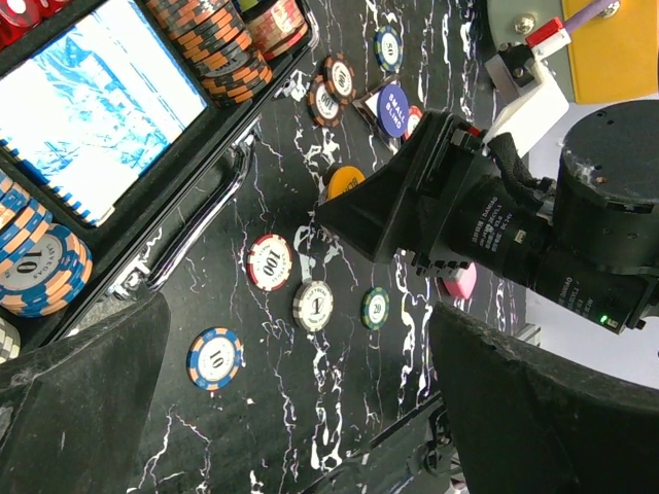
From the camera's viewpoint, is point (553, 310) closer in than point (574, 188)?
nope
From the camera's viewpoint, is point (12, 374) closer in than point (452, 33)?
yep
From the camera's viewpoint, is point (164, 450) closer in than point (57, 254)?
nope
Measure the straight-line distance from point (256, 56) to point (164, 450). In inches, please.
9.2 inches
